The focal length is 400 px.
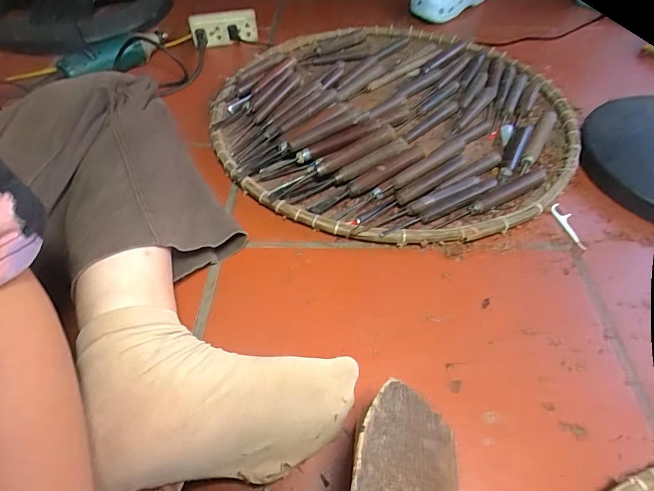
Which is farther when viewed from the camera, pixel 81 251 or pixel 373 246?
pixel 373 246

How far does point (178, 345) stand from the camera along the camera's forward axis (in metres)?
0.295

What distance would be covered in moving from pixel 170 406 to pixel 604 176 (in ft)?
1.836

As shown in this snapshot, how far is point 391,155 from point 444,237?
13.5 cm

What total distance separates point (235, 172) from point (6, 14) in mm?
776

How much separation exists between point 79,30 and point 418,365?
910 mm

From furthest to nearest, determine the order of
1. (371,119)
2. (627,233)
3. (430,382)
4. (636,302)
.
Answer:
(371,119), (627,233), (636,302), (430,382)

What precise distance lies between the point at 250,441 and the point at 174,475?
0.177 feet

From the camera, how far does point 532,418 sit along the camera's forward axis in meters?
0.340

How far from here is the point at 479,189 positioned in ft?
1.610

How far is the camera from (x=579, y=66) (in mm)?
742

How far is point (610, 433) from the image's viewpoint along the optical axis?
0.330 meters

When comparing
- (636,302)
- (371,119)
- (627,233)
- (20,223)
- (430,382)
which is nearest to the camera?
(20,223)

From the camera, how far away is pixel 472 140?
57.8 cm

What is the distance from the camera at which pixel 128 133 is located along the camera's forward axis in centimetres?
40.5

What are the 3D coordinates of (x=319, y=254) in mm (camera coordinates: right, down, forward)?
(-8, 10, 457)

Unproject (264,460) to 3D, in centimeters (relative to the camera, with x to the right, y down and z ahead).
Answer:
(-4.6, 15.7, 29.0)

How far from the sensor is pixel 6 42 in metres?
0.835

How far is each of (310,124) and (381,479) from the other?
45.1cm

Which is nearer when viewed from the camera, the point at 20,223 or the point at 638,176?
the point at 20,223

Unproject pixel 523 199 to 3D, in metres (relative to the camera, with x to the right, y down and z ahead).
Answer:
(0.246, -0.058, 0.496)

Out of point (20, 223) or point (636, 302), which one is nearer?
point (20, 223)

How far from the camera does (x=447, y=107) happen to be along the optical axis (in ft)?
2.046
